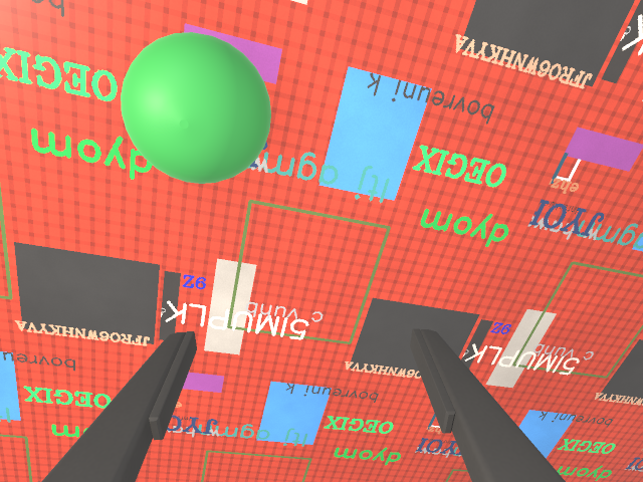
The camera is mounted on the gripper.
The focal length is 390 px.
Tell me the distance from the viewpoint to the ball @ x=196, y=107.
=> around 15.3 cm
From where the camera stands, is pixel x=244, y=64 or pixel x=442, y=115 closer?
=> pixel x=244, y=64
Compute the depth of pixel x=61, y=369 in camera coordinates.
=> around 28.4 cm
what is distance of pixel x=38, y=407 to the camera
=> around 29.8 cm
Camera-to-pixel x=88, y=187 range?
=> around 22.9 cm
